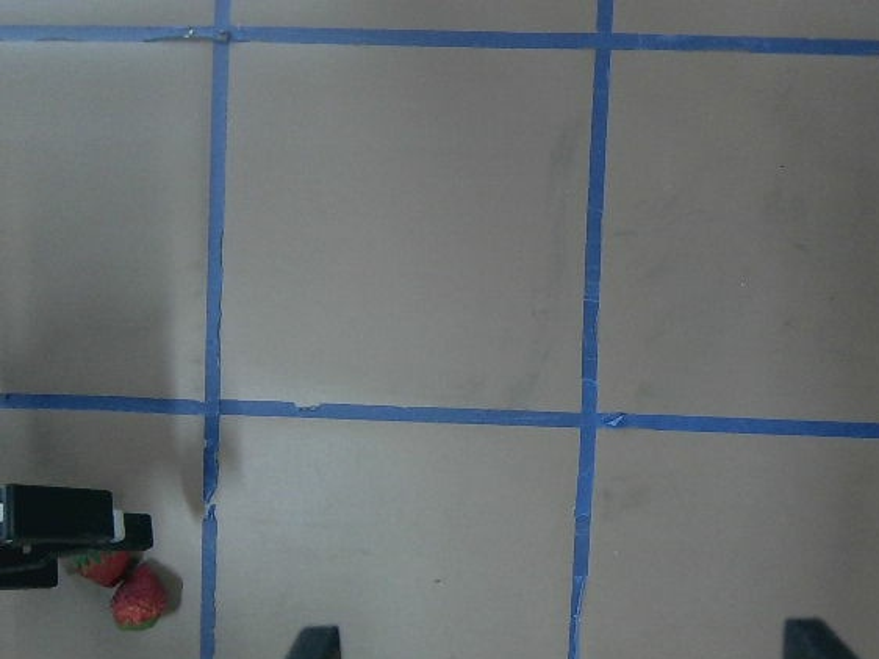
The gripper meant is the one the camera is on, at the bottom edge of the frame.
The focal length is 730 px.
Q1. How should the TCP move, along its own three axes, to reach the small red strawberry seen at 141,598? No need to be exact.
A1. left 0.25 metres / down 0.11 metres / forward 0.29 metres

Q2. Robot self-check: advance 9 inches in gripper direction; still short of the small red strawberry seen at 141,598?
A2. yes

